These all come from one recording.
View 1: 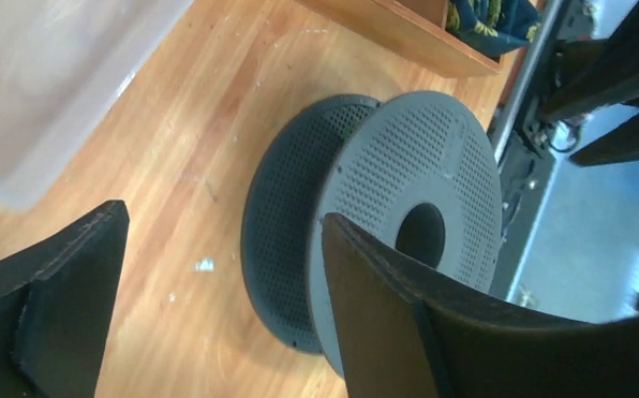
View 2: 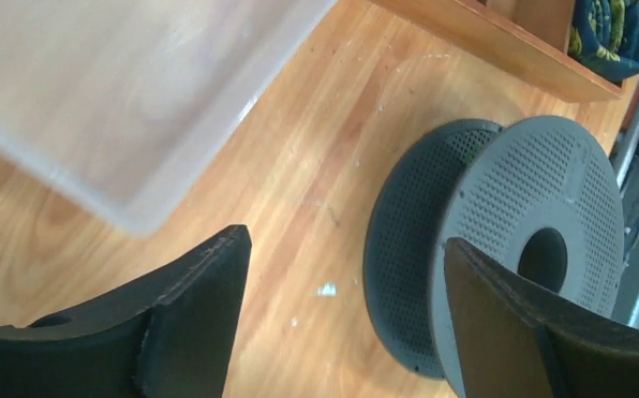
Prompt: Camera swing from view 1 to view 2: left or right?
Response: left

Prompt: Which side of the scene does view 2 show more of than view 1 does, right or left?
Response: left

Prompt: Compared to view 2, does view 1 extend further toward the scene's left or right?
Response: right

